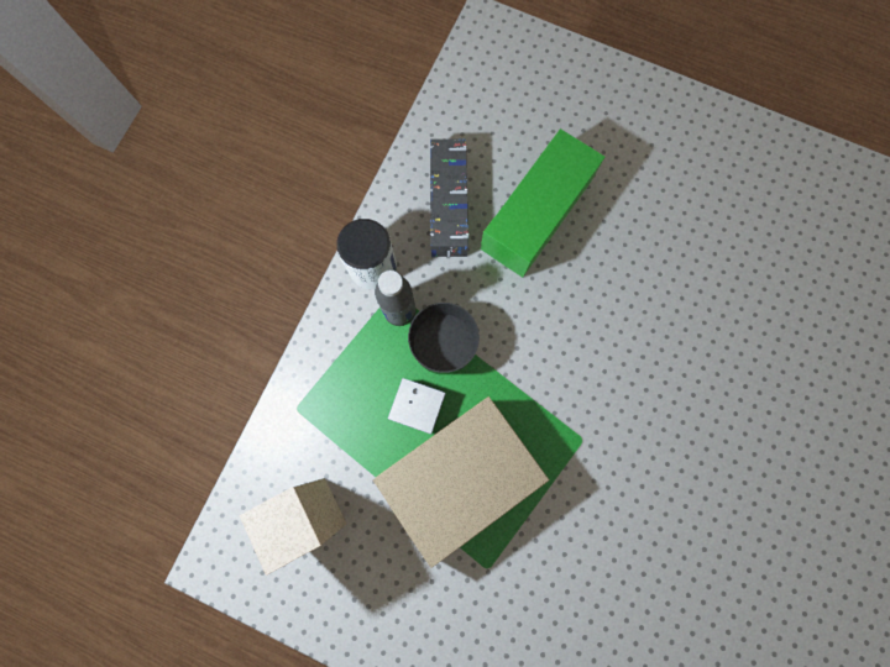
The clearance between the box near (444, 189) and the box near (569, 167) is 2.1 centimeters.
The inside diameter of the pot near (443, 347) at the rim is 9.7 centimeters.
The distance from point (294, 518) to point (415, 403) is 23.2 centimeters.
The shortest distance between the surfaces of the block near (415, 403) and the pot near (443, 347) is 2.2 centimeters.
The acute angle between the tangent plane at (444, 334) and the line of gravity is 90°.
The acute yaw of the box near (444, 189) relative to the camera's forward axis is 1°.
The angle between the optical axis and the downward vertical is 11°.
